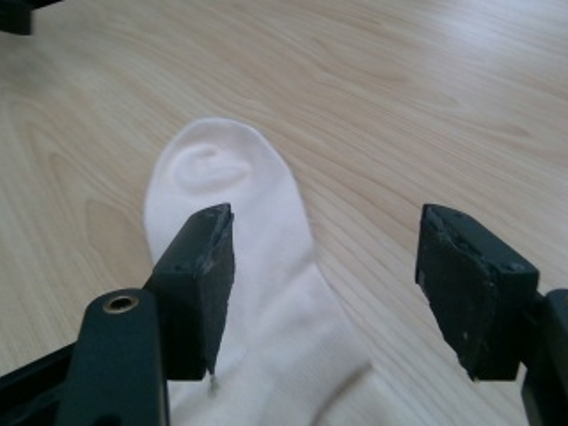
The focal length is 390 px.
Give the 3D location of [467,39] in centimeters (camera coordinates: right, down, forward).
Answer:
(15.2, -14.3, 31.1)

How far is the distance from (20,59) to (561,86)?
0.445m

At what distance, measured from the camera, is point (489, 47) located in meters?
0.302

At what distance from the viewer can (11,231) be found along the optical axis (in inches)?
8.55

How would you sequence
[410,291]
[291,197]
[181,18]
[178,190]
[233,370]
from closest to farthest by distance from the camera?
[233,370] < [410,291] < [291,197] < [178,190] < [181,18]

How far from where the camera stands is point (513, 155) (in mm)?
222

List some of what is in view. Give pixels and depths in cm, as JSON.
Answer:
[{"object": "sock", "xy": [249, 267], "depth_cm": 17.4}]

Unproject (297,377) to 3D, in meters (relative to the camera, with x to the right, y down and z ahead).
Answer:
(0.005, 0.063, 0.148)

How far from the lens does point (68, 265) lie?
0.653 ft

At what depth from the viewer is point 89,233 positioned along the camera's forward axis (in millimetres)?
212

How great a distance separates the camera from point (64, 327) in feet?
0.580

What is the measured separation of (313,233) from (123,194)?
115mm

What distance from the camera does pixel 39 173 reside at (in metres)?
0.248

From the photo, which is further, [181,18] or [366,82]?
[181,18]

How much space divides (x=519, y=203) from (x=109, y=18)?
1.343 ft

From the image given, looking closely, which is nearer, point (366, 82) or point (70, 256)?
point (70, 256)

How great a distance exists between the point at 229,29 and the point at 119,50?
10.0 centimetres

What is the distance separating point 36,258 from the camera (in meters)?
0.203
